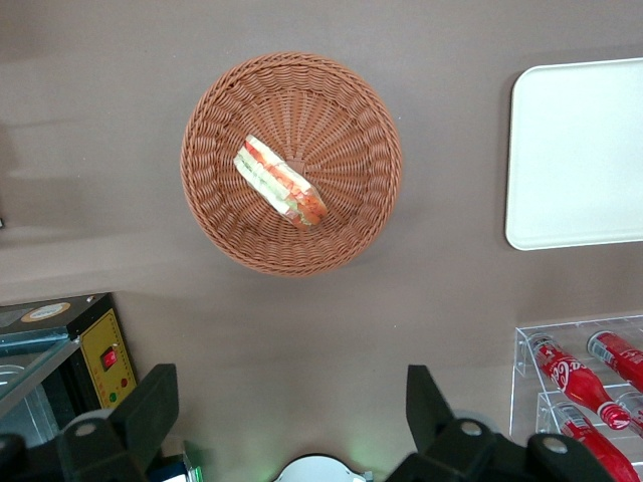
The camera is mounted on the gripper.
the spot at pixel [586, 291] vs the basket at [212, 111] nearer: basket at [212, 111]
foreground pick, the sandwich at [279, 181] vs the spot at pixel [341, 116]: sandwich at [279, 181]
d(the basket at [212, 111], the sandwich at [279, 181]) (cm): 14.0
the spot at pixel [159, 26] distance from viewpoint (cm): 51.5
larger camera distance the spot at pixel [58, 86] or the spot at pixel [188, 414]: spot at pixel [188, 414]
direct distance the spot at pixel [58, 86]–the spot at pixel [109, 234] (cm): 21.3
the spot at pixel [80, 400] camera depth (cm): 52.1
